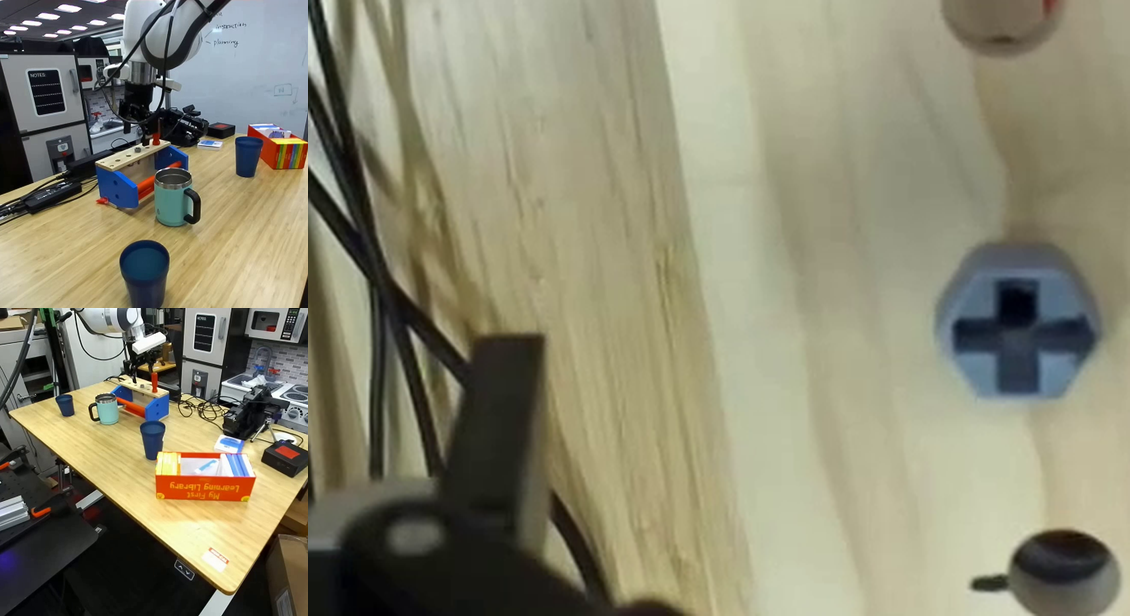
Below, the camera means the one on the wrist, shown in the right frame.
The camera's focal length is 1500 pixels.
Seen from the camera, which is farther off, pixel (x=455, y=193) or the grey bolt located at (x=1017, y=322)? pixel (x=455, y=193)
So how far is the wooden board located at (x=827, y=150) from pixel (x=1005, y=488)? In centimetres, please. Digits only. 5.2
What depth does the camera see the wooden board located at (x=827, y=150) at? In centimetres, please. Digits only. 18.5
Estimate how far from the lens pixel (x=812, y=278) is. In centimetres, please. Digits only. 19.3
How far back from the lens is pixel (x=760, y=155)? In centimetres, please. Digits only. 18.7
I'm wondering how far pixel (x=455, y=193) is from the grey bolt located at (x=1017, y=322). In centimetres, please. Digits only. 17.6
